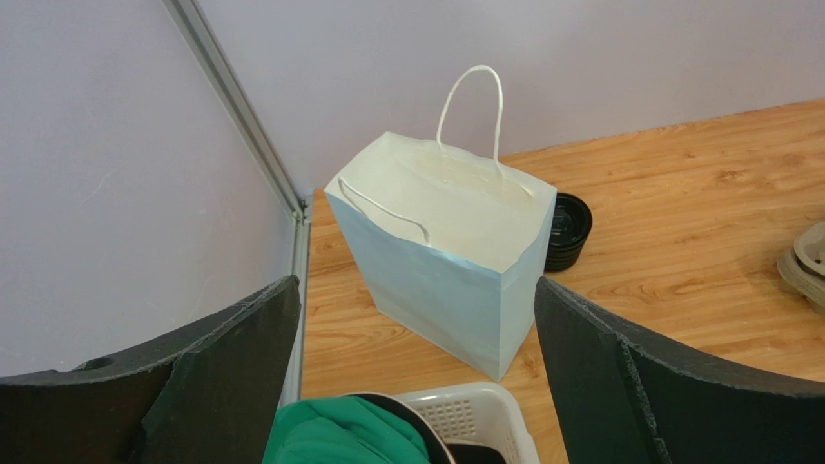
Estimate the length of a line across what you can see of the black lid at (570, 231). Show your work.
True size ~ 10.8 cm
Edges: (564, 269), (576, 197)
Apparent size = sqrt((576 - 564)**2 + (269 - 197)**2) = 73 px
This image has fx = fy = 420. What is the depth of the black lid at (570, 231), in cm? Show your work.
Distance from the camera = focal length * true size / apparent size = 420 * 10.8 / 73 = 62.1 cm
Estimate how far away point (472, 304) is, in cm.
42.6
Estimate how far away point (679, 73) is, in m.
0.719
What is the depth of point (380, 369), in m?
0.597
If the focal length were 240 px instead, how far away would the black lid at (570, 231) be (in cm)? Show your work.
Distance from the camera = focal length * true size / apparent size = 240 * 10.8 / 73 = 35.5 cm
